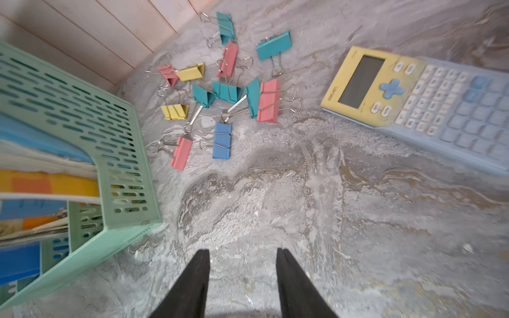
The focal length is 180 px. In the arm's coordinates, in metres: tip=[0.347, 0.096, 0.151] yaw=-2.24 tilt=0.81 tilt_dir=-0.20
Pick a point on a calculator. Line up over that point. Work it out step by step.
Calculator: at (385, 88)
Where the gripper would land: (295, 227)
Error right in the image ≈ 0.109 m
Error up in the image ≈ 0.143 m
Image right, in the arm's axes = (cos(yaw), sin(yaw)) = (cos(-2.24), sin(-2.24)) = (-0.620, -0.784)
Image up, in the arm's axes = (-sin(yaw), cos(yaw)) = (0.784, -0.620)
Move = error right · image right + error up · image up = 0.109 · (-0.620, -0.784) + 0.143 · (0.784, -0.620) = (0.045, -0.174) m
New position = tip + move = (0.347, 0.096) + (0.045, -0.174) = (0.392, -0.078) m
Length of the move = √(0.045² + (-0.174)²) = 0.180 m
Lined up before moving (within 0.02 m)? 0.180 ≥ 0.02, so no
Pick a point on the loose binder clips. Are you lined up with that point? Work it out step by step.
Loose binder clips: at (227, 92)
Where the gripper would land: (295, 227)
Error right in the image ≈ -0.095 m
Error up in the image ≈ 0.189 m
Image right, in the arm's axes = (cos(yaw), sin(yaw)) = (cos(-2.24), sin(-2.24)) = (-0.620, -0.784)
Image up, in the arm's axes = (-sin(yaw), cos(yaw)) = (0.784, -0.620)
Move = error right · image right + error up · image up = -0.095 · (-0.620, -0.784) + 0.189 · (0.784, -0.620) = (0.207, -0.043) m
New position = tip + move = (0.347, 0.096) + (0.207, -0.043) = (0.554, 0.053) m
Length of the move = √(0.207² + (-0.043)²) = 0.211 m
Lined up (within 0.02 m)? 0.211 ≥ 0.02, so no
